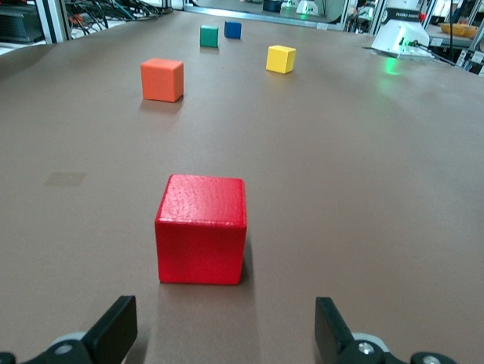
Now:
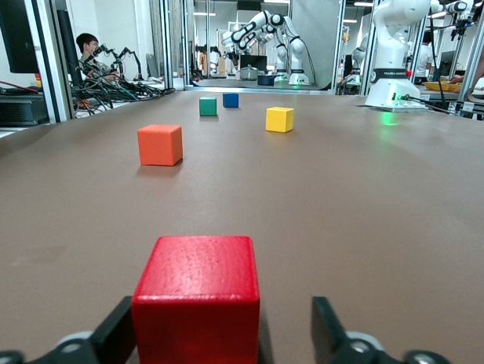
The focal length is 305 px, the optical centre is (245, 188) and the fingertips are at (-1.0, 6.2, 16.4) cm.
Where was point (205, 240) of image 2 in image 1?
[207, 180]
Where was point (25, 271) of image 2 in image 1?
[55, 192]
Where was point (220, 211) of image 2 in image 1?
[218, 151]
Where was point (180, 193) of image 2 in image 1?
[182, 132]
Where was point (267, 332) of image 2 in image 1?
[250, 250]
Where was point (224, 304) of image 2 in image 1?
[220, 228]
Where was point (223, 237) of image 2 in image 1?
[221, 178]
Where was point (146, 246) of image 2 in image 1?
[154, 180]
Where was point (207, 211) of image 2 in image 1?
[206, 151]
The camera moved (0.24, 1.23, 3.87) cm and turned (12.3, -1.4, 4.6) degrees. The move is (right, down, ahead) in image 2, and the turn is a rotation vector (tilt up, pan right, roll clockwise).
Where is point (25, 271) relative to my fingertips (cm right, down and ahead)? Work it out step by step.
Match in image 1: (55, 192)
Lens distortion: small
Corrected for the turn = (55, 192) rotated by (-12.3, 1.4, -4.6) degrees = (63, 274)
Parallax in x = 63 - 25 = 38 px
Pixels from centre = 63 - 245 = -182 px
Depth = (focal length · move right - pixels from centre · move ahead) / parallax = (305 · 0.24 - (-182) · 3.87) / 38 = (73.2 - (-704.34)) / 38 = 777.54 / 38 = 20.5 cm
Right of the camera ≈ -15.0 cm
Down from the camera ≈ 5.6 cm
Offset = (right, down, depth) - fingertips = (-15.0, 5.6, 20.5) - (-1.0, 6.2, 16.4) = (-14.0, -0.6, 4.1) cm
Between the fingers? no
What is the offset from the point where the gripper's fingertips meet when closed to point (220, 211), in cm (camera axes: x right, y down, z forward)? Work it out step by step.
Match in image 1: (218, 151)
Lens distortion: small
Corrected for the turn = (218, 151) rotated by (-12.3, 1.4, -4.6) degrees = (225, 219)
Parallax in y = 219 - 211 = 8 px, too small to triangulate
Estimated depth ≈ 29.8 cm
Right of the camera = (x - centre x) · depth / focal length = (220 - 245) · 29.8 / 305 = -2.4 cm
Down from the camera = (y - centre y) · depth / focal length = (211 - 188) · 29.8 / 305 = 2.2 cm
Offset = (right, down, depth) - fingertips = (-2.4, 2.2, 29.8) - (-1.0, 6.2, 16.4) = (-1.4, -4.0, 13.4) cm
Between the fingers? no
